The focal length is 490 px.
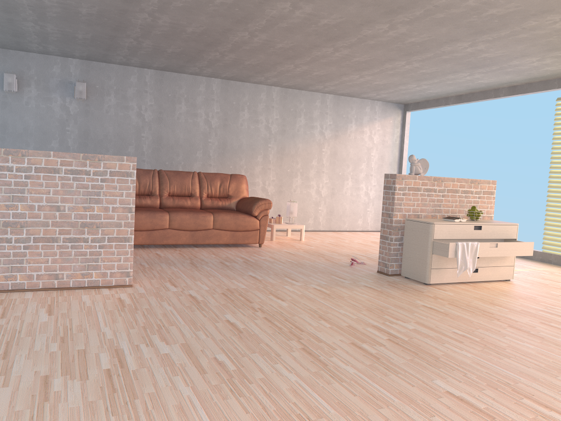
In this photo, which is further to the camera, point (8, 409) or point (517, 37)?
point (517, 37)

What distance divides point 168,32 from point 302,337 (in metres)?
3.86

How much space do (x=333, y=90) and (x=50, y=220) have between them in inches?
224

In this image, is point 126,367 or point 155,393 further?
point 126,367

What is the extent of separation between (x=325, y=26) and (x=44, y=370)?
3.92m

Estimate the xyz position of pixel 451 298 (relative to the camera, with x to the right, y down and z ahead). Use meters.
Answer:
(1.47, 0.76, 4.20)

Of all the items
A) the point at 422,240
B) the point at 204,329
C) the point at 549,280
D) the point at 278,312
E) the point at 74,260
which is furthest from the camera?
the point at 549,280

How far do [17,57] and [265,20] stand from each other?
13.0ft

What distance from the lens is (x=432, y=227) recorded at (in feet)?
15.2

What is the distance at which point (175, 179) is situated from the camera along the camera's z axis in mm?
6668

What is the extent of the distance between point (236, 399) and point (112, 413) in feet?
1.68

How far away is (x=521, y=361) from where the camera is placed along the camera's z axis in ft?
9.04

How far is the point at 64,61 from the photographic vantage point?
22.6ft

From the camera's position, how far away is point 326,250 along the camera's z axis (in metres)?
6.60

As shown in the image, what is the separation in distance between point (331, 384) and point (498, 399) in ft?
2.53

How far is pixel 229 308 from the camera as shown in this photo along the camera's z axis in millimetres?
3491

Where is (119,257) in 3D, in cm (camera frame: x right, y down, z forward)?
(-130, 38, 390)

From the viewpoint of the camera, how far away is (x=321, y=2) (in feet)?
13.7

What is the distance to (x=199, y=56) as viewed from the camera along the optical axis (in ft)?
20.9

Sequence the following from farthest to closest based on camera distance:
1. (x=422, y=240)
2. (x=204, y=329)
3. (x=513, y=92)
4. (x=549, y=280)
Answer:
(x=513, y=92), (x=549, y=280), (x=422, y=240), (x=204, y=329)

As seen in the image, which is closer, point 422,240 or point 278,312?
point 278,312

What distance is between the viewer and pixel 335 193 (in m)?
8.91

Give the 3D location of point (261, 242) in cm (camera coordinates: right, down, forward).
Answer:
(-25, 42, 649)
